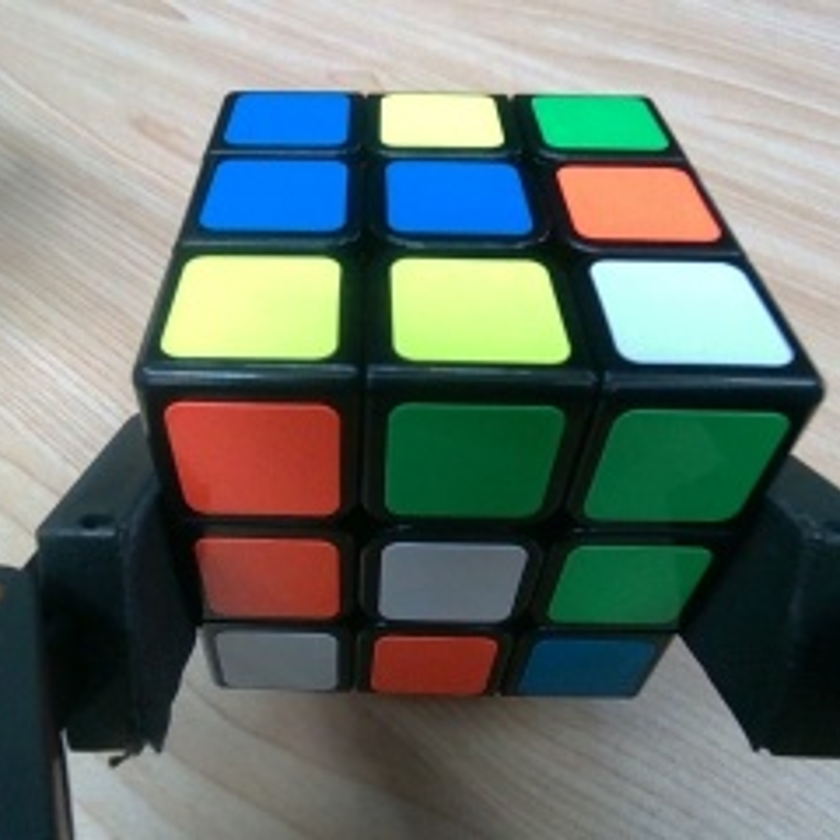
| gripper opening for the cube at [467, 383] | 2 inches |
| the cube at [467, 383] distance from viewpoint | 2 inches |
